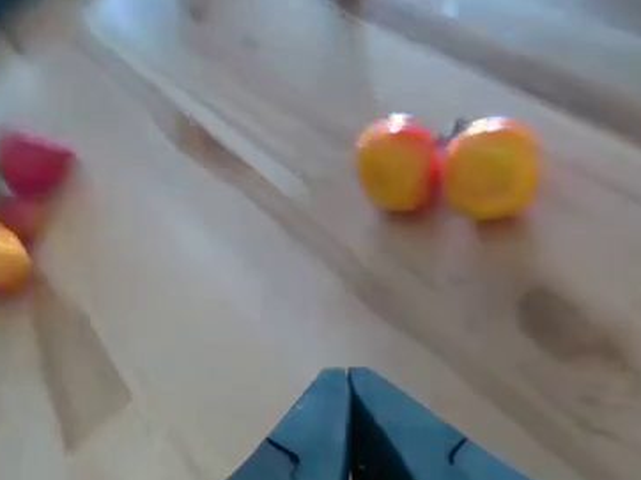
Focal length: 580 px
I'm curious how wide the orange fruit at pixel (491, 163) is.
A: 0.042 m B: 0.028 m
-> B
